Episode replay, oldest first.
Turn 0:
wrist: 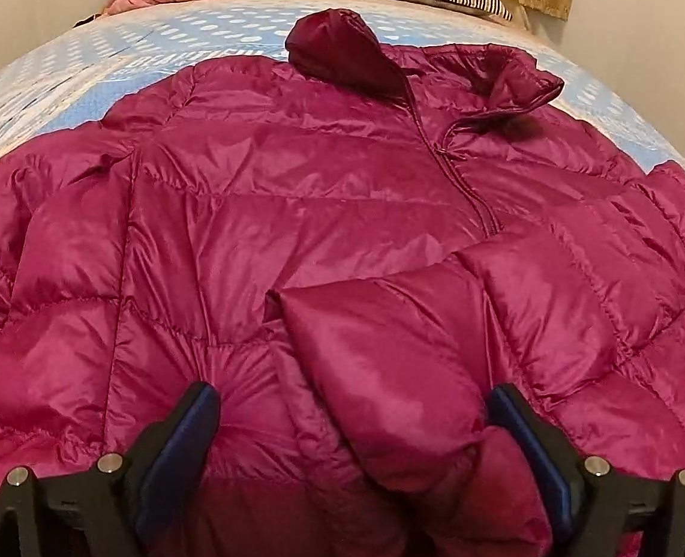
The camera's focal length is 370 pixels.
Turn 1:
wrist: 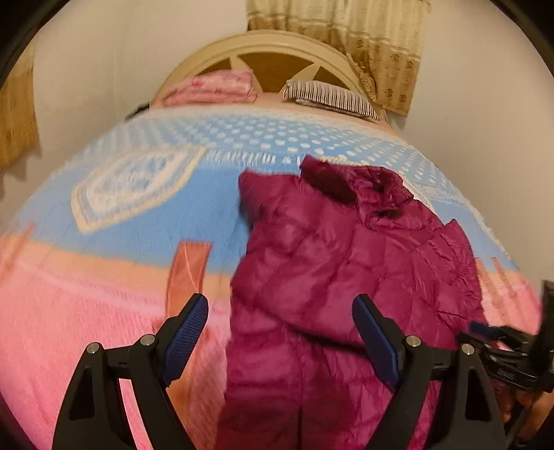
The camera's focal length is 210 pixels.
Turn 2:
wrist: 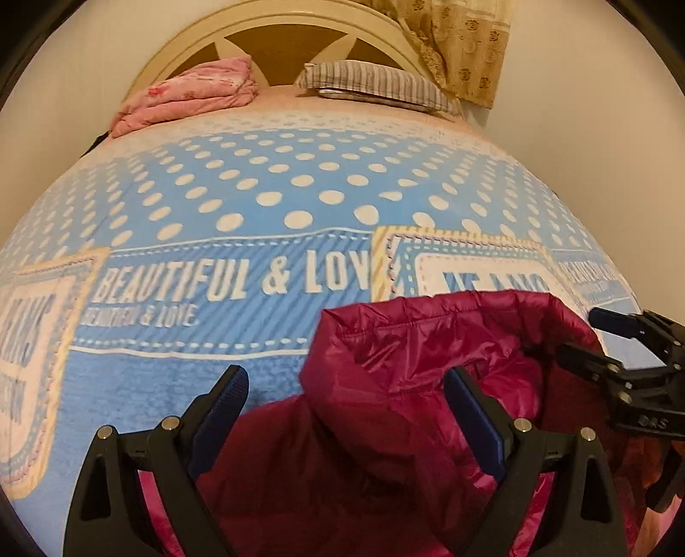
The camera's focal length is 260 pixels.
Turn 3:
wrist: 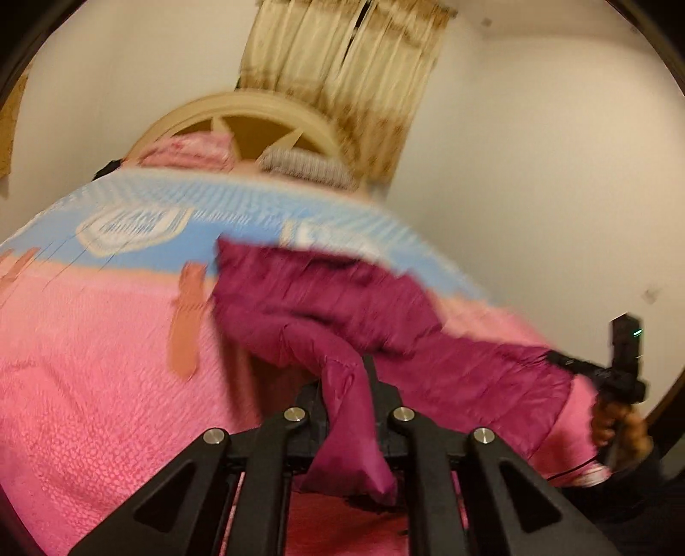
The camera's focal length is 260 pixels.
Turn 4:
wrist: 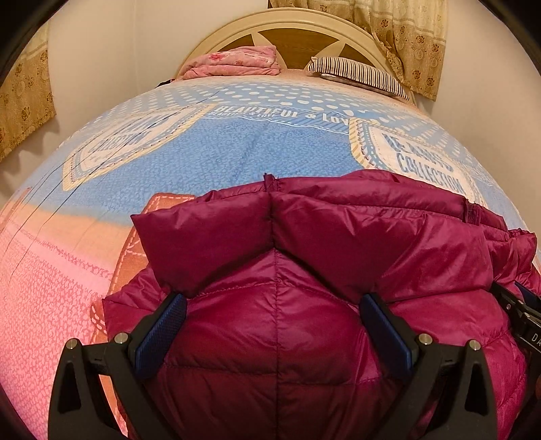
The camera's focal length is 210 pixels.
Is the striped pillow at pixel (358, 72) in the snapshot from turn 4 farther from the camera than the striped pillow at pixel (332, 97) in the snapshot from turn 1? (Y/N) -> N
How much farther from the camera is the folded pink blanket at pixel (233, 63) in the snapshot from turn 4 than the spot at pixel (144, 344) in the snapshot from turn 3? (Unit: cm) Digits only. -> 56.8
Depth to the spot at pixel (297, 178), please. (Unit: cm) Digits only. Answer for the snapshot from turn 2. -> 32.6
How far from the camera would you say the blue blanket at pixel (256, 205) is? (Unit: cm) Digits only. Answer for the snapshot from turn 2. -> 27.6
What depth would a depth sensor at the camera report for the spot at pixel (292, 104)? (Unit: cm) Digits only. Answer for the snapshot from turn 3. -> 145.8
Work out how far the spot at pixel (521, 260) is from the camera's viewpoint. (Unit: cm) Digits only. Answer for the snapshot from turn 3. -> 134.2
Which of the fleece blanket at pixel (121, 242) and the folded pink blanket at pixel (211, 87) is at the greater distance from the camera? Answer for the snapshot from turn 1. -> folded pink blanket
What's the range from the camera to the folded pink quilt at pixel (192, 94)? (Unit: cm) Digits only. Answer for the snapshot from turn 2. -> 56.8
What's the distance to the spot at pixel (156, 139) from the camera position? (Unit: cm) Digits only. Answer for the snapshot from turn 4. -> 26.8
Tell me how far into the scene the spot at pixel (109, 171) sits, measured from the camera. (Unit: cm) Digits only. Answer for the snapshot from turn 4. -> 21.4
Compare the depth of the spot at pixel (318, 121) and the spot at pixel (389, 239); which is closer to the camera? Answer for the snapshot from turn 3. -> spot at pixel (389, 239)
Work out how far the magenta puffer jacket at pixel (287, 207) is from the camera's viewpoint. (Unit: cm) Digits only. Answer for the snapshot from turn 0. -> 13.7
